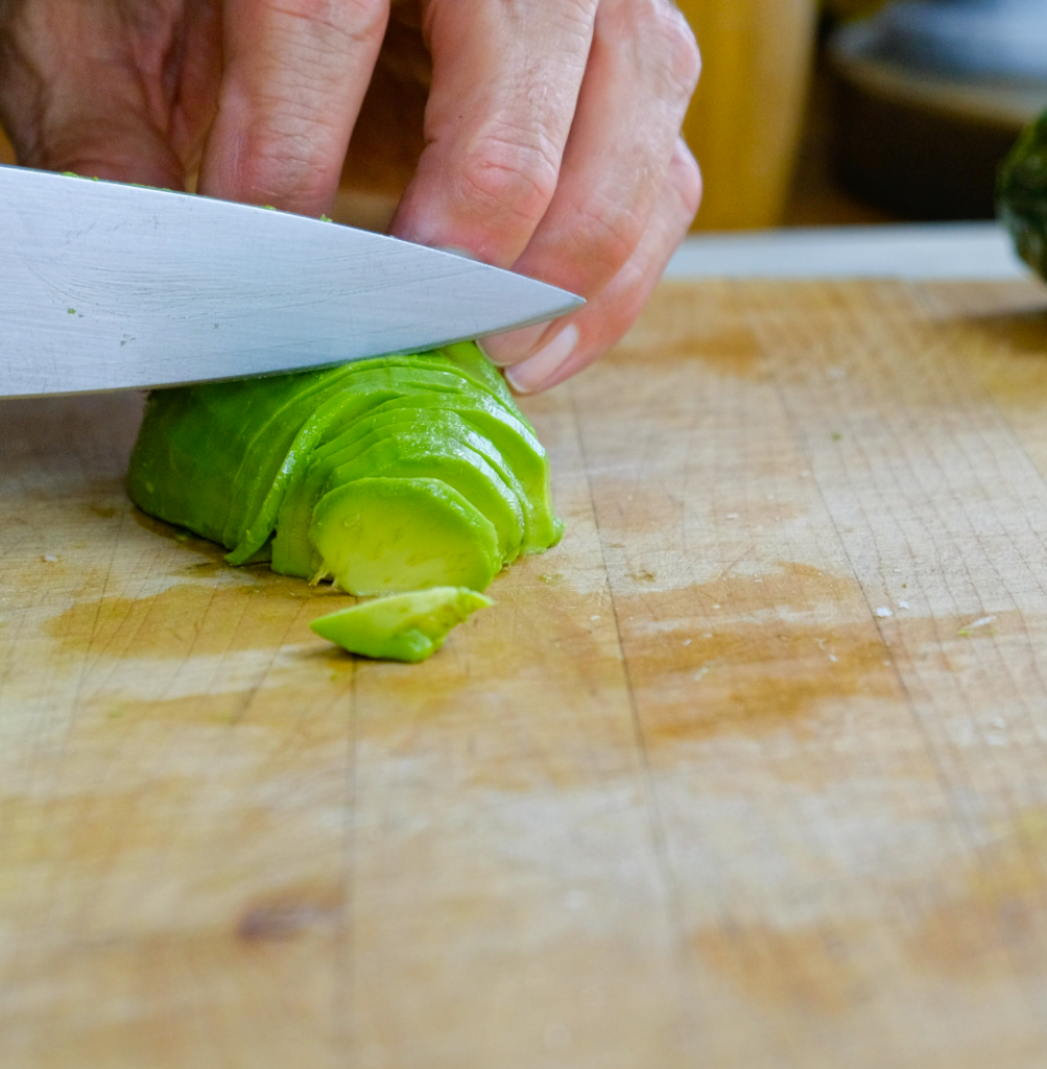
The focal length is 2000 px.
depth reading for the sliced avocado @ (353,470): 328 mm
